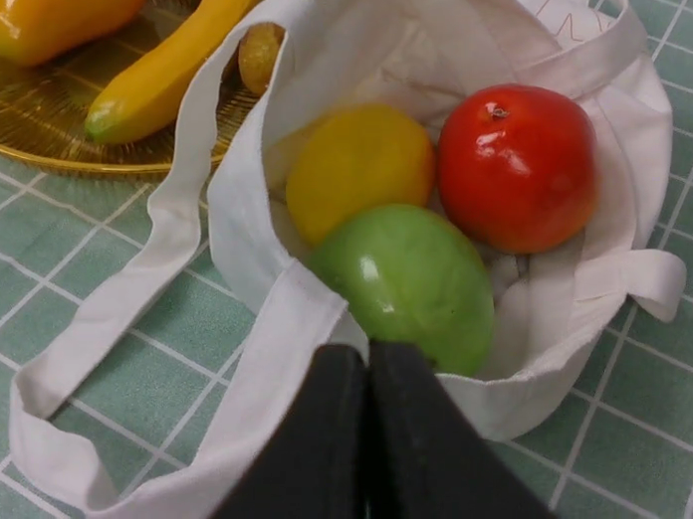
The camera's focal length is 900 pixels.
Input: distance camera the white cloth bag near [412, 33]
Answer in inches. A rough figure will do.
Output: 18 inches.
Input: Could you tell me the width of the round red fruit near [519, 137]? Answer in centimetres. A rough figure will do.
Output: 7 centimetres.
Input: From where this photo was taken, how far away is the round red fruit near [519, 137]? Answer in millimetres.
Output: 390 millimetres.
